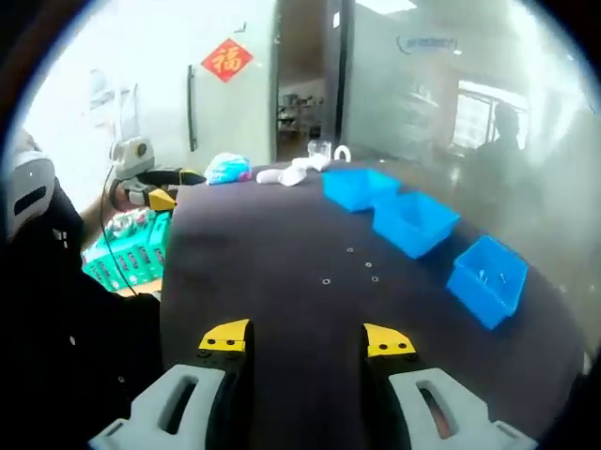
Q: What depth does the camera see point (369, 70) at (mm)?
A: Approx. 566 millimetres
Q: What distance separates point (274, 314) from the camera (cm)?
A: Approx. 21 centimetres
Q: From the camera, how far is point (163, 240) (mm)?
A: Approx. 1010 millimetres
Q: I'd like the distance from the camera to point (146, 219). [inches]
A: Approx. 44 inches
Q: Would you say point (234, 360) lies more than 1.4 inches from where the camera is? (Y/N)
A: Y
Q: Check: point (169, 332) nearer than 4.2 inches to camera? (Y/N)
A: N
